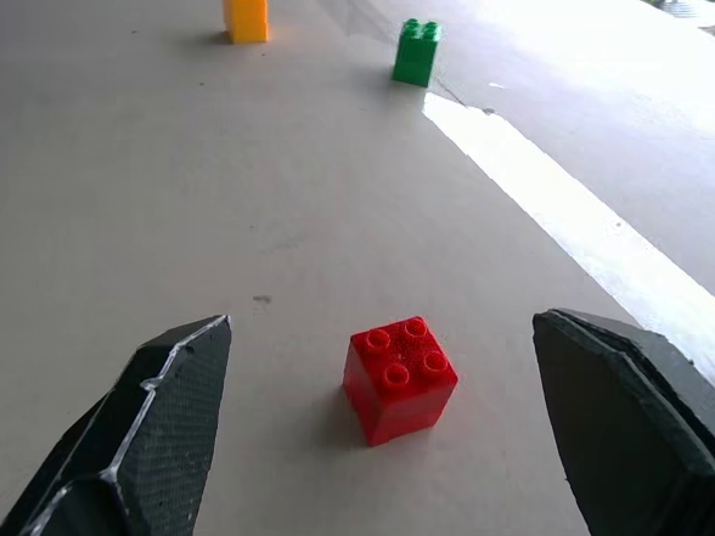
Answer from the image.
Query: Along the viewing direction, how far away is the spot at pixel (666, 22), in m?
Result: It's 0.588 meters away.
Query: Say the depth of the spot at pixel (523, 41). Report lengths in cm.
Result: I'd say 49.6 centimeters.
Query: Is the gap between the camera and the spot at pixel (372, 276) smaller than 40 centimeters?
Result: yep
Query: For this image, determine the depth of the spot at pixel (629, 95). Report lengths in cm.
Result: The depth is 43.6 centimeters.
